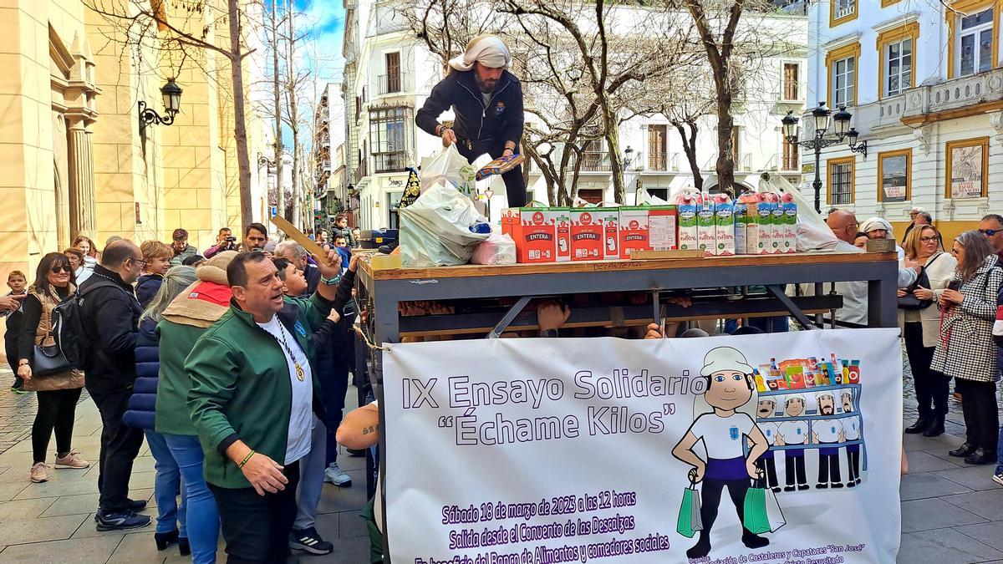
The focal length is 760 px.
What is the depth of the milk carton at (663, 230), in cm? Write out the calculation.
Edges: (662, 205), (663, 250)
Actual size ~ 21.8 cm
Apparent size = sqrt((663 - 662)**2 + (250 - 205)**2) = 45 px
Depth = focal length * actual size / apparent size = 760 * 21.8 / 45 = 368.2 cm
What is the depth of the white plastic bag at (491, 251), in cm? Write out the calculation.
Edges: (471, 254), (516, 254)
Actual size ~ 20.6 cm
Apparent size = 516 - 471 = 45 px
Depth = focal length * actual size / apparent size = 760 * 20.6 / 45 = 347.9 cm
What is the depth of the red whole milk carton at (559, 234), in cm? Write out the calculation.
Edges: (560, 208), (562, 261)
Actual size ~ 25.4 cm
Apparent size = sqrt((562 - 560)**2 + (261 - 208)**2) = 53 px
Depth = focal length * actual size / apparent size = 760 * 25.4 / 53 = 364.2 cm
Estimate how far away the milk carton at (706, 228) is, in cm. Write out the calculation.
Edges: (705, 193), (707, 255)
Actual size ~ 30.5 cm
Apparent size = sqrt((707 - 705)**2 + (255 - 193)**2) = 62 px
Depth = focal length * actual size / apparent size = 760 * 30.5 / 62 = 373.9 cm
